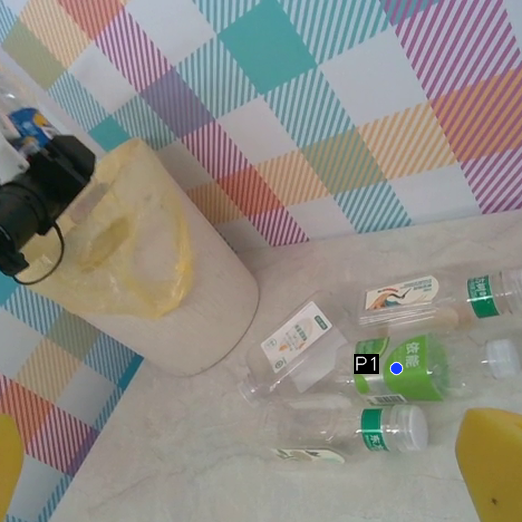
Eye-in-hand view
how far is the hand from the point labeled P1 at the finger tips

35.3 centimeters

